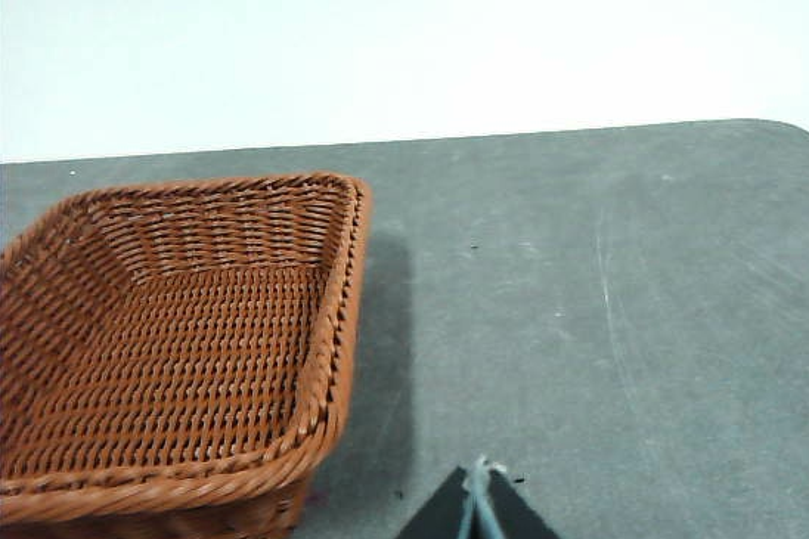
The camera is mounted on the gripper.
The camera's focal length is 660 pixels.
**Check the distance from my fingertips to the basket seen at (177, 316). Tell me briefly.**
Looks like 0.323 metres.

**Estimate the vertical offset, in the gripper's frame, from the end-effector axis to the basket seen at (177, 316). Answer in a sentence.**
The gripper should go 0.051 metres down.

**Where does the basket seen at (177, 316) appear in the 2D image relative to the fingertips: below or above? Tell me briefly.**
In the 2D image, the basket seen at (177, 316) is above the fingertips.

